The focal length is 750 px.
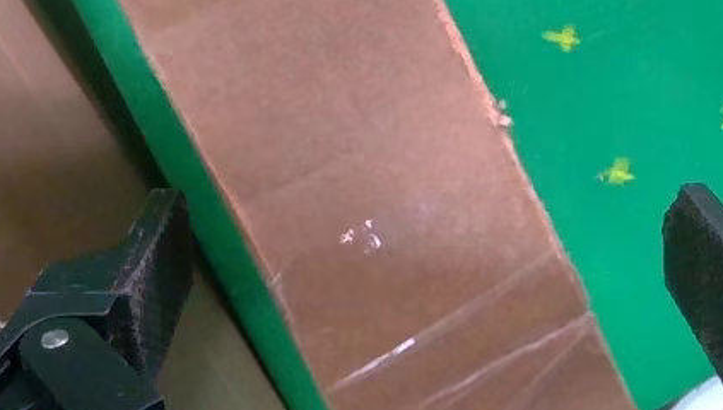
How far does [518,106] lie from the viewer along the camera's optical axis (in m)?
0.38

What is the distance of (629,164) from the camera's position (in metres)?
0.39

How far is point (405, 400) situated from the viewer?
5.42 inches

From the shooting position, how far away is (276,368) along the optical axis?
0.41 m

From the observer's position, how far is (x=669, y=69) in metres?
0.38

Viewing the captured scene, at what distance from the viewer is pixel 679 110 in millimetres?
386

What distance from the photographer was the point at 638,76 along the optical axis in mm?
381

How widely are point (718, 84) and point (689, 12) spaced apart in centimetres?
4.1

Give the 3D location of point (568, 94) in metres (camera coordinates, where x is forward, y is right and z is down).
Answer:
(0.379, 0.107, -0.057)

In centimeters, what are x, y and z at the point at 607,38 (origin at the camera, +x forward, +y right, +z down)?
(37.6, 12.7, -8.6)

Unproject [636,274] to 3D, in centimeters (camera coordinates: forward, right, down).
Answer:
(40.0, 14.9, 3.7)

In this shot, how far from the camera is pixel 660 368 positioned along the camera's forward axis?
416mm

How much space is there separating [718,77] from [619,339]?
151mm

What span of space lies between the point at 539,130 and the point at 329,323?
27.3 cm

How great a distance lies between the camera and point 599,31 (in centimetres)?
37.5
